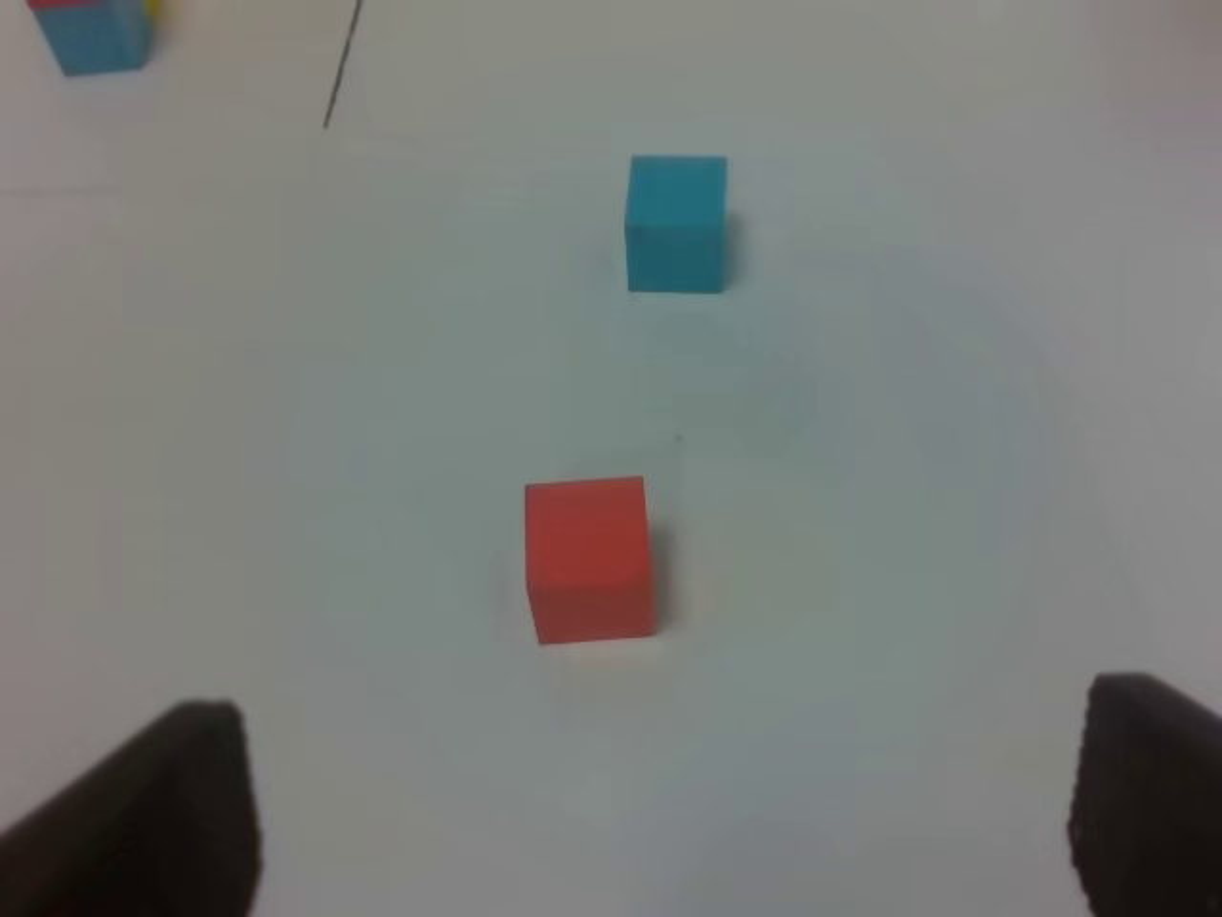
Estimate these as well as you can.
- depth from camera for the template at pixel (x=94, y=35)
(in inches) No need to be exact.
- 23 in
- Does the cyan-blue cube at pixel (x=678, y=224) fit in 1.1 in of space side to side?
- no
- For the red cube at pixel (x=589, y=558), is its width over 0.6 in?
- yes
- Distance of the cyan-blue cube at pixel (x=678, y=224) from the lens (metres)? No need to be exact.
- 0.46 m
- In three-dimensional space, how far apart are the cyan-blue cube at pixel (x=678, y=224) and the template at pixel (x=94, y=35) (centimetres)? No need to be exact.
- 34 cm
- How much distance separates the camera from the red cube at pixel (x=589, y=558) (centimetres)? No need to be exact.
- 36 cm
